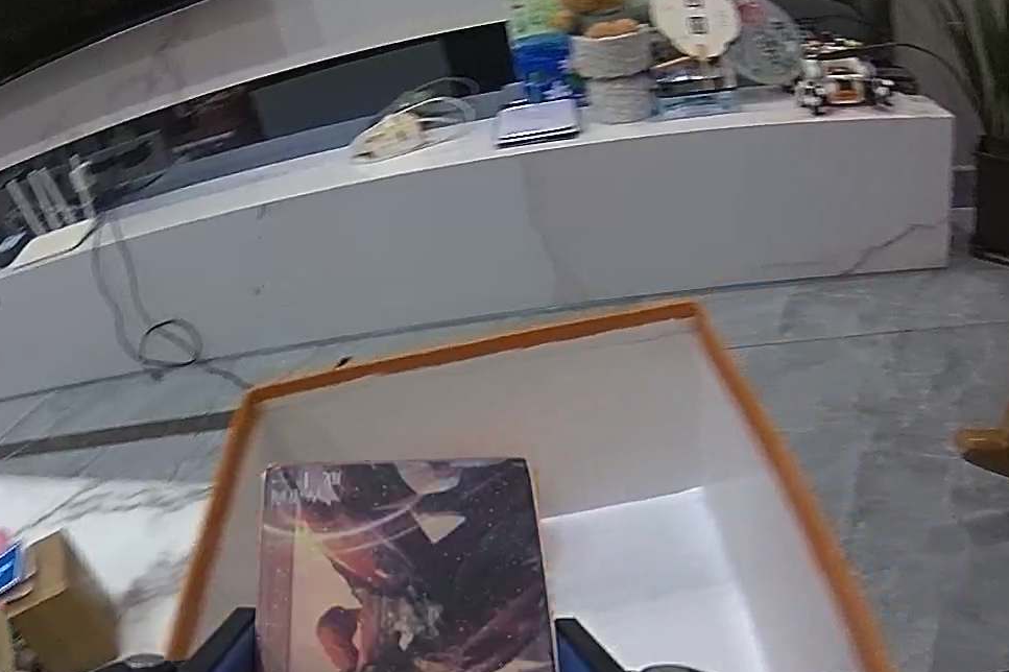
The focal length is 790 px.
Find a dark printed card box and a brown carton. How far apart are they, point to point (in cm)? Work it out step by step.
Dark printed card box: pixel (413, 641), depth ≈ 12.4 cm
Brown carton: pixel (64, 599), depth ≈ 38.2 cm
Gap across the image ≈ 19.1 cm
Depth gap = 38.2 - 12.4 = 25.8 cm
Distance = √(gap across the image² + depth gap²) = √(19.1² + 25.8²) = 32.1 cm
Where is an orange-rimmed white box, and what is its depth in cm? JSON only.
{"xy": [778, 463], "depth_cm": 25.3}
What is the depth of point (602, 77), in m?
1.22
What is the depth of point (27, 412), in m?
1.63
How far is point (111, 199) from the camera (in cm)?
158.0
